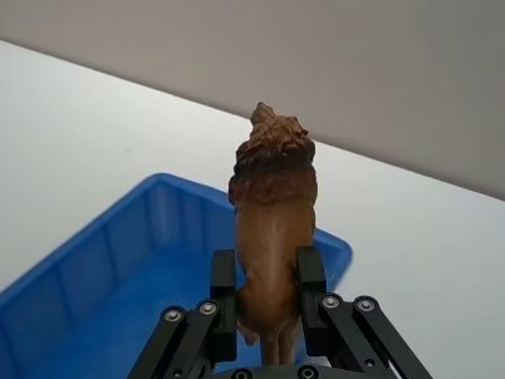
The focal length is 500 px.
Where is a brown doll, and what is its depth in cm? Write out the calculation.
Position in the image: (273, 200)
Opposite edges: (236, 233), (313, 233)
Size in pixels = 313 - 236 = 77 px
True size ≈ 2.7 cm
Distance = focal length × true size / size in pixels = 500 × 2.7 / 77 = 17.5 cm
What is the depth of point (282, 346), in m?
0.163
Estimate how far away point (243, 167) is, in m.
0.181
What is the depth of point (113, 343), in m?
0.351
